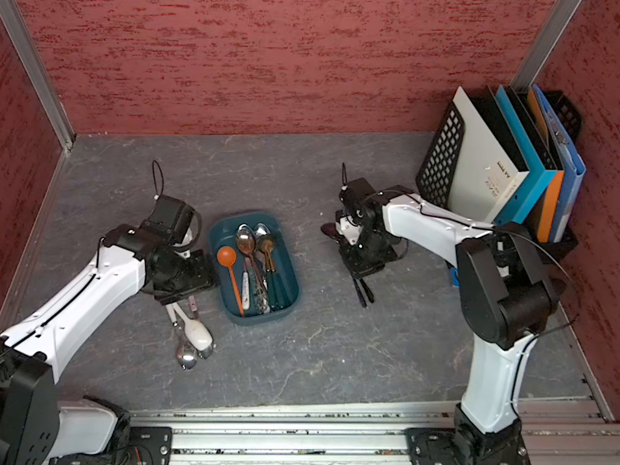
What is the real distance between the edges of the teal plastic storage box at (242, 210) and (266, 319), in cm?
23.8
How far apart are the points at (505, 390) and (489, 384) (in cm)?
2.1
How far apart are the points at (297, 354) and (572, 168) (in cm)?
60.7
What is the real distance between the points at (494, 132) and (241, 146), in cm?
62.8
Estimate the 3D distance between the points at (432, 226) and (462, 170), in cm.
38.2
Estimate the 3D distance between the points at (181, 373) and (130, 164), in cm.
56.2
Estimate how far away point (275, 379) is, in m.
0.833
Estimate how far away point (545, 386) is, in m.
0.833
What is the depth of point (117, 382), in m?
0.829
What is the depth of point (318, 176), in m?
1.155
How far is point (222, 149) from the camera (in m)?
1.212
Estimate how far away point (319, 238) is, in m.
1.031
